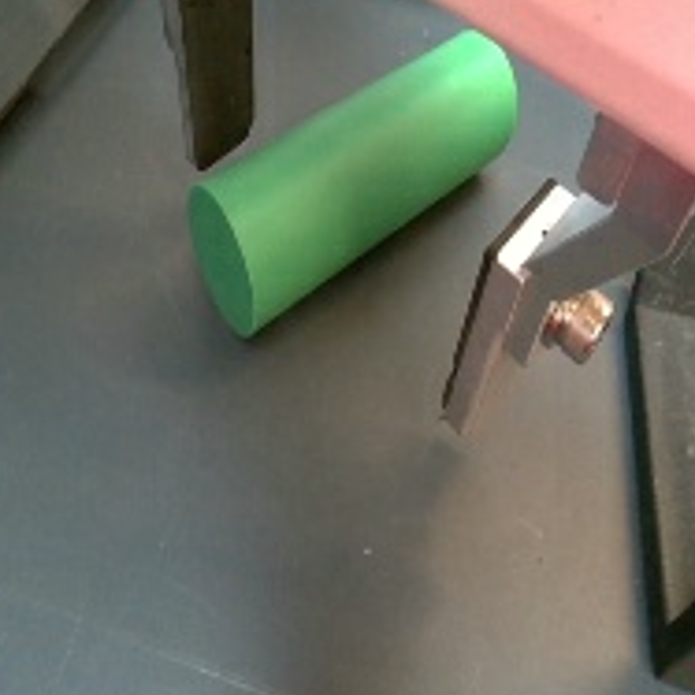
**Determine whether the point at (466, 232) or the point at (581, 236) is closer to the camera.**
The point at (581, 236).

**Pick the nearer of the point at (280, 284) and the point at (262, 98).**
The point at (280, 284).

**Depth estimate for the point at (395, 533), please.**
135 mm.

